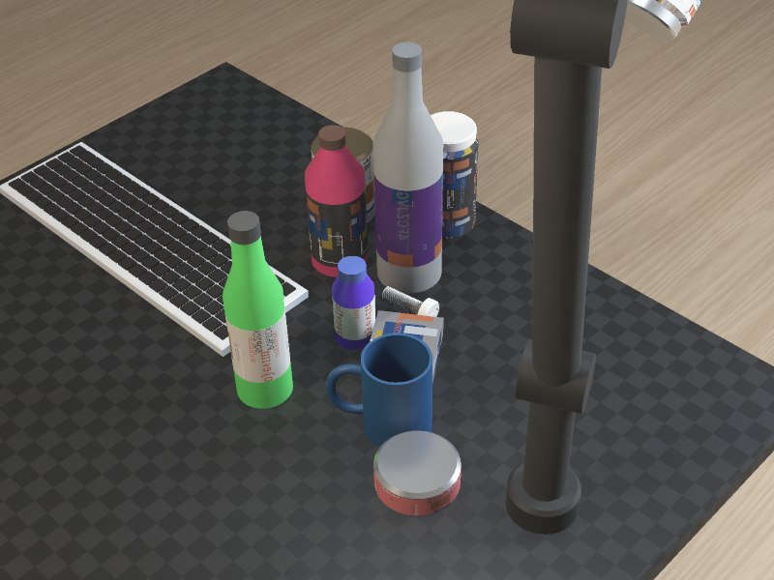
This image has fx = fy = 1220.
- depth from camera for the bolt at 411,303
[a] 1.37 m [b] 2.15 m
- [a] 1.37 m
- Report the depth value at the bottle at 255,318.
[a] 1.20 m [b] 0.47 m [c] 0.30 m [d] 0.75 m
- [a] 1.20 m
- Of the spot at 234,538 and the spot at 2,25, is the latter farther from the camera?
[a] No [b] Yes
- [b] Yes
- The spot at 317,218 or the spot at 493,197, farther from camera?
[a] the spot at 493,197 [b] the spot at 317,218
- [a] the spot at 493,197
